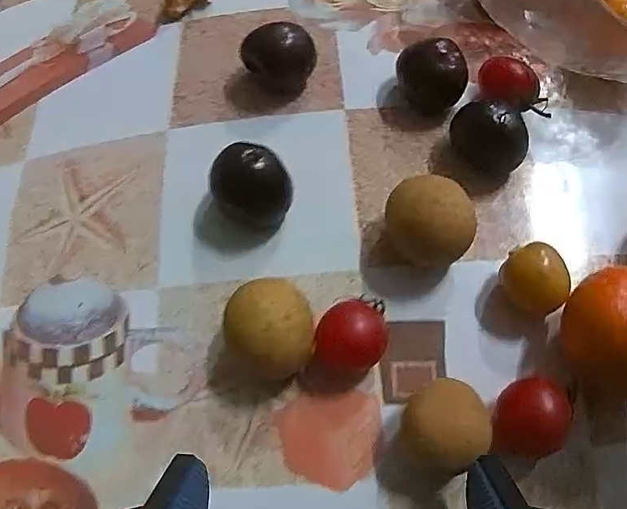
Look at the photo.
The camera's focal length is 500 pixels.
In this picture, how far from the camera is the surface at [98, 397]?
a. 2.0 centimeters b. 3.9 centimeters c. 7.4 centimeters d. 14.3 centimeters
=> d. 14.3 centimeters
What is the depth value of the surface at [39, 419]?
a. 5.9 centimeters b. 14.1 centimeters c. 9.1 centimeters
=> b. 14.1 centimeters
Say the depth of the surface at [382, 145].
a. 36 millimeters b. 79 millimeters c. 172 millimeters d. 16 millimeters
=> c. 172 millimeters
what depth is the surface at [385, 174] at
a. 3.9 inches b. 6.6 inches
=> b. 6.6 inches
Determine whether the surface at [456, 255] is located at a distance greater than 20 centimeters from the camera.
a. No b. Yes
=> a. No
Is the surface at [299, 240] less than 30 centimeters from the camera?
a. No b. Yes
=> b. Yes
